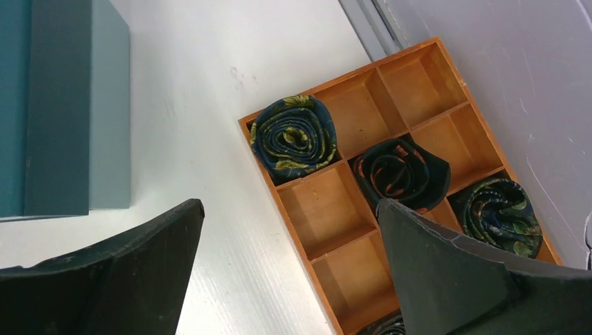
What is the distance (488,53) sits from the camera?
1.138ft

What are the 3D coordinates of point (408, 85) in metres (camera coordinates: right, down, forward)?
(0.147, -0.107, 0.403)

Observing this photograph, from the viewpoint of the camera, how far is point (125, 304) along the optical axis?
0.080 metres

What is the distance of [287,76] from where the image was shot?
1.306 ft

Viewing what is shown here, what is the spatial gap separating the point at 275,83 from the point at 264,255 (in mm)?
215

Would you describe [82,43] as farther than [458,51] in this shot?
No

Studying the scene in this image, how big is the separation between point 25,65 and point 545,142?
480mm

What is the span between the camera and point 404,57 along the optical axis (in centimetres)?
37.2

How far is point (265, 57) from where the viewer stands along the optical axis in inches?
15.72

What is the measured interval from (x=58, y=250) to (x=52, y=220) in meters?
0.035

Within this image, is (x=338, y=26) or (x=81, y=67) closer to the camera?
(x=81, y=67)

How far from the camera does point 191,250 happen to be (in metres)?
0.134

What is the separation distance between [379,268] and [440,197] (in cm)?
11.8

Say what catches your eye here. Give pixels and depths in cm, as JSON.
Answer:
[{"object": "wooden divider tray", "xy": [326, 208], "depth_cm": 37.5}]

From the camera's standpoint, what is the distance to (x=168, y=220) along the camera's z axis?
0.110m

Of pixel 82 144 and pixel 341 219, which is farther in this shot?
pixel 341 219

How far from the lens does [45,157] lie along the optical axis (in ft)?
0.720

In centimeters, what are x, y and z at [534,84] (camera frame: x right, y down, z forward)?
(24.4, -8.5, 31.5)
